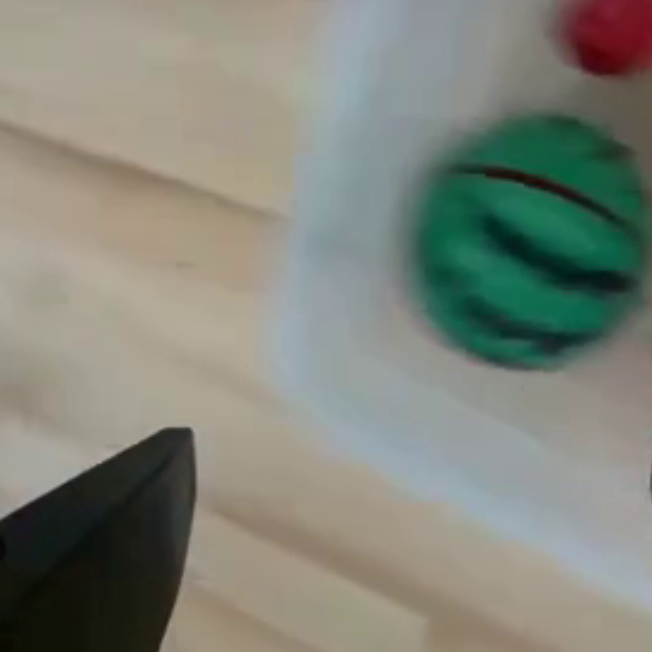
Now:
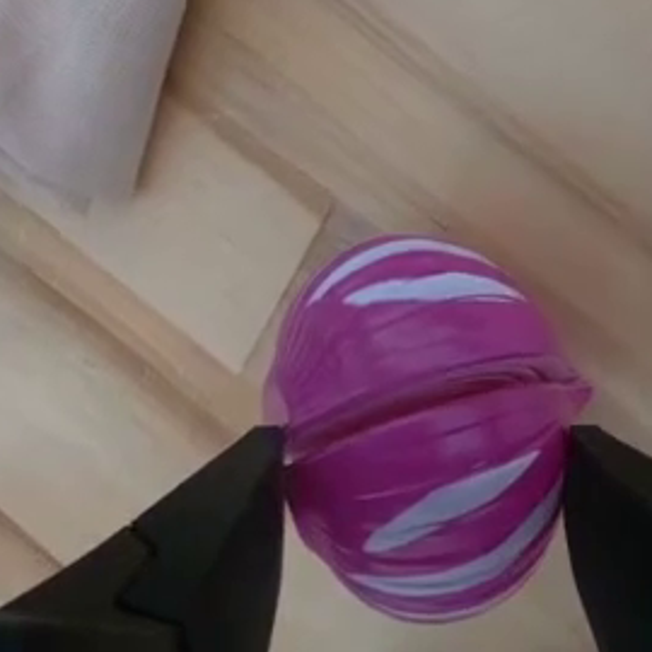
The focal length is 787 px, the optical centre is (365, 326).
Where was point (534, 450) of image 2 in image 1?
moved
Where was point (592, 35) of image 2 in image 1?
out of view
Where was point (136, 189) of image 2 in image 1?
out of view
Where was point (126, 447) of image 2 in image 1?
[191, 28]
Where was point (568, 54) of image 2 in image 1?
out of view
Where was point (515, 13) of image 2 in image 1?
out of view
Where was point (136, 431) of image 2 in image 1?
[194, 7]
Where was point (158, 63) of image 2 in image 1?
out of view
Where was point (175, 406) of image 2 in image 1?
out of view
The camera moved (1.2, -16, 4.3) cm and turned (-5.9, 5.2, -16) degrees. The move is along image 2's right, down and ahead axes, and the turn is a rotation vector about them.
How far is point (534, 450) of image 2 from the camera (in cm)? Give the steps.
Same point in image 1: it moved, so can't triangulate
Depth by eye ≈ 9.7 cm
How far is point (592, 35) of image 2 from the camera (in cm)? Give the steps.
Same point in image 1: out of view, so can't triangulate
Depth by eye ≈ 11.2 cm
